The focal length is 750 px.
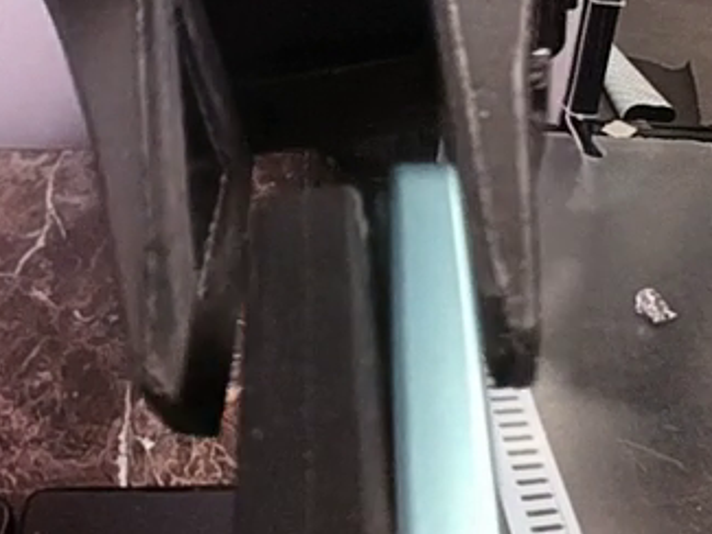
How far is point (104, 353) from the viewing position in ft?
1.514

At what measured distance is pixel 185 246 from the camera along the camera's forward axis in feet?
0.274

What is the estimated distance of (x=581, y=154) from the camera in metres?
0.739

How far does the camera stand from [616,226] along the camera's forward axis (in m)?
0.627

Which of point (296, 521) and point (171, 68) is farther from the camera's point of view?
point (171, 68)

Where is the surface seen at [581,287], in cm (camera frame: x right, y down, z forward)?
(17.0, 1.7, 55.2)

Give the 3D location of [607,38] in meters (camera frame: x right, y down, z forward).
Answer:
(0.258, -0.231, 0.714)

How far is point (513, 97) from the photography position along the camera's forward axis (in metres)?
0.085

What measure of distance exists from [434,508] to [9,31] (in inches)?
30.15

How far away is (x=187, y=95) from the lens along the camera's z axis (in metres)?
0.095

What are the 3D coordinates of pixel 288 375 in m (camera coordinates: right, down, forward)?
(-0.005, 0.009, 0.059)

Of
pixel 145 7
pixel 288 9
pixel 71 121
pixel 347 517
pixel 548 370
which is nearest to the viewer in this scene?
pixel 347 517

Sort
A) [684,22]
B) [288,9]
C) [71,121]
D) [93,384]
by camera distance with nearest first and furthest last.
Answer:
[288,9] < [93,384] < [71,121] < [684,22]

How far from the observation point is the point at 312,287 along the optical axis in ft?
0.215

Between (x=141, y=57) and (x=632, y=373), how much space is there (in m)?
0.449

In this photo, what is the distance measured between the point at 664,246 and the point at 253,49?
55.6cm

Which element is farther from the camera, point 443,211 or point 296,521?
point 443,211

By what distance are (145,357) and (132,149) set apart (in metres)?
0.026

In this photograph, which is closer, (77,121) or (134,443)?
(134,443)

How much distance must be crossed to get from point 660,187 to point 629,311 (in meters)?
0.222

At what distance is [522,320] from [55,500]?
1.132 feet

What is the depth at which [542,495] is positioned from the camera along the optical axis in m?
0.391

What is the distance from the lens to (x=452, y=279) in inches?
2.54
